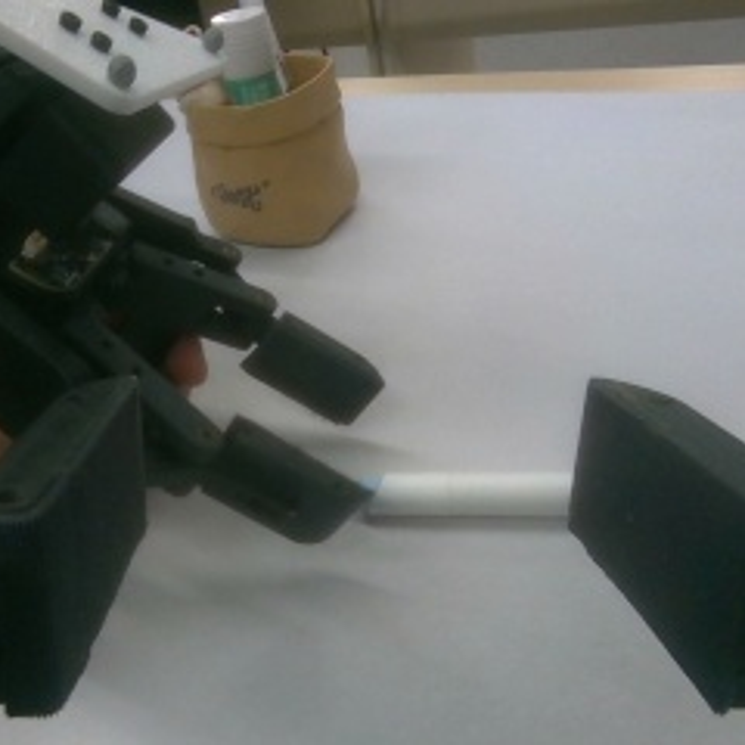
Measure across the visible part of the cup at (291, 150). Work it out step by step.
True size ≈ 7.9 cm
Edge pixels: (193, 170), (345, 140)
Apparent size = √((345 - 193)² + (170 - 140)²) = 155 px
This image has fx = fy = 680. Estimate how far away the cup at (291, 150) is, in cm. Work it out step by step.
Distance from the camera = focal length · true size / apparent size = 680 · 7.9 / 155 = 34.7 cm
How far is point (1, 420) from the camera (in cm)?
16.1
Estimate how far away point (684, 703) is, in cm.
15.0
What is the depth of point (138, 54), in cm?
15.9
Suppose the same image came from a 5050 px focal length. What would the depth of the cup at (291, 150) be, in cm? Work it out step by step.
Distance from the camera = focal length · true size / apparent size = 5050 · 7.9 / 155 = 257.4 cm
